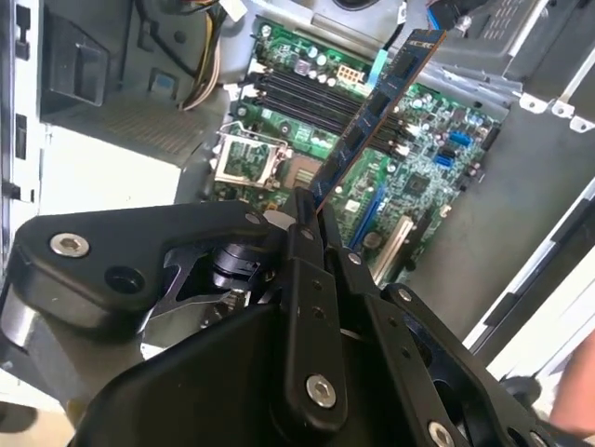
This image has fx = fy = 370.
Tell me the distance from the viewpoint to pixel x=271, y=105. Answer in inches. Roughly is fine.
about 13in

Please determine how far apart pixel x=466, y=188 and pixel x=271, y=105 are. Answer in inches. Roughly is fine.
about 8in

I wonder if pixel x=562, y=154 is further away from the camera than pixel x=447, y=83.
no

Give me the depth of pixel x=544, y=355. Answer in inches. Roughly is fine.
about 21in

